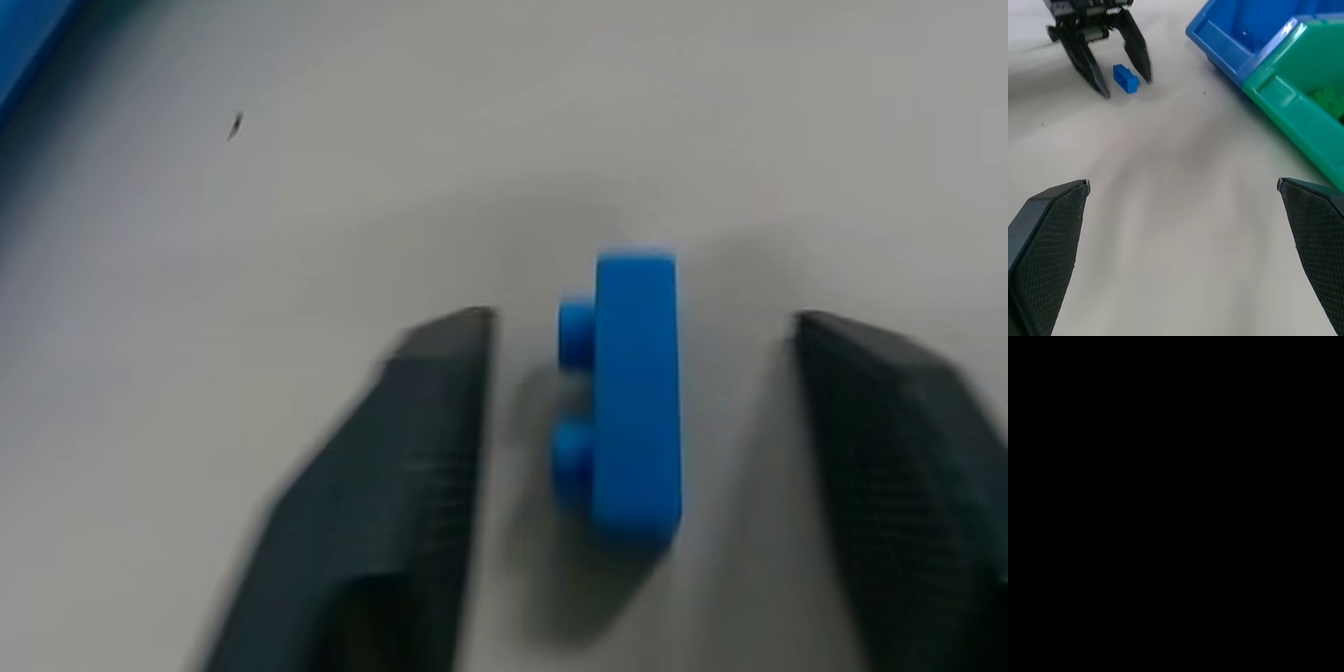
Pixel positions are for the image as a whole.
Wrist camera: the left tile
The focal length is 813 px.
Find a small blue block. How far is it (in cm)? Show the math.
Location: (632, 387)
Endpoints: (616, 252), (616, 541)
Apparent size = 541 − 252 = 289 px
Actual size ≈ 3.4 cm
Depth = focal length × actual size ÷ apparent size = 813 × 3.4 ÷ 289 = 9.6 cm
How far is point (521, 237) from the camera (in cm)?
11.7
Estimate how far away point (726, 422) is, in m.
0.10
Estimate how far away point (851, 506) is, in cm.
9.1
